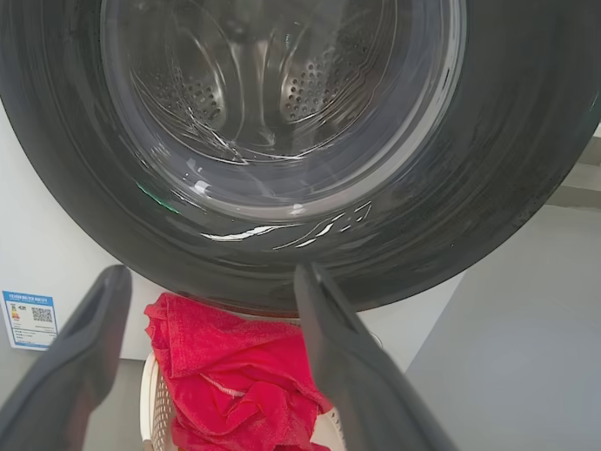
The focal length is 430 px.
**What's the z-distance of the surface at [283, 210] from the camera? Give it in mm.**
Around 482mm.

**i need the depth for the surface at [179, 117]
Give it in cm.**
I'd estimate 42.6cm.

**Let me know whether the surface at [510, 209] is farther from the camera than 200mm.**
Yep.

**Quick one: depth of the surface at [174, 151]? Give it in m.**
I'd estimate 0.435m.

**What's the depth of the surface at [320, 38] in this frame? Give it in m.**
Looks like 0.422m.

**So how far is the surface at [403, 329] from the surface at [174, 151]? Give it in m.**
~0.373m

